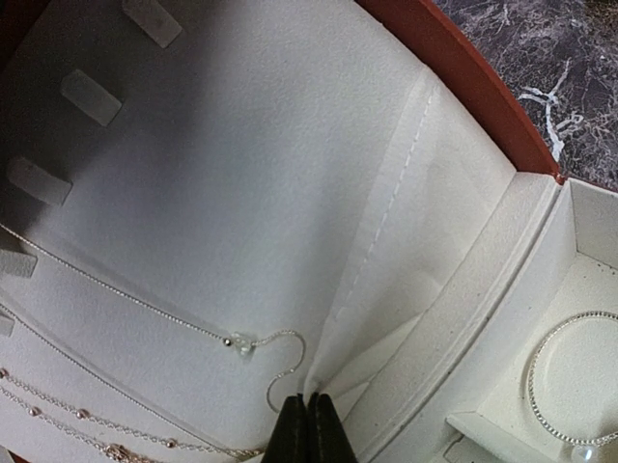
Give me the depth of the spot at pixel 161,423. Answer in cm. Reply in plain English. The camera is 9.8 cm from the spot at pixel 161,423.
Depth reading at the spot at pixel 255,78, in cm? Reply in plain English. The depth is 8.4 cm.
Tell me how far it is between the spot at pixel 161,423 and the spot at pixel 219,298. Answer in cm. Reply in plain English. Close to 5.6 cm.
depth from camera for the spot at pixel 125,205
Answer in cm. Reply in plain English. Close to 8.3 cm.
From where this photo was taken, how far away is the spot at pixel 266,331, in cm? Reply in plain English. Its depth is about 9.9 cm.
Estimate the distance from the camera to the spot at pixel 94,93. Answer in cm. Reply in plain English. The depth is 7.2 cm.
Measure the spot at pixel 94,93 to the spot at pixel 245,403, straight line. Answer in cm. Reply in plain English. Best guess: 10.8 cm.
